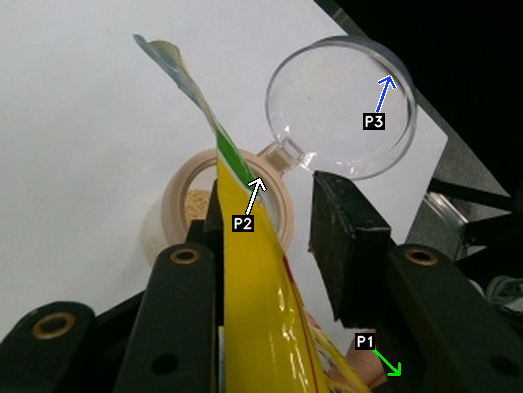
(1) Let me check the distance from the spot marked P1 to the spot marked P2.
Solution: around 0.16 meters
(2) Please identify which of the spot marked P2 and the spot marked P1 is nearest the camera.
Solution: the spot marked P1
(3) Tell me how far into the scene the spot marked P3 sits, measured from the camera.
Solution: around 0.17 meters
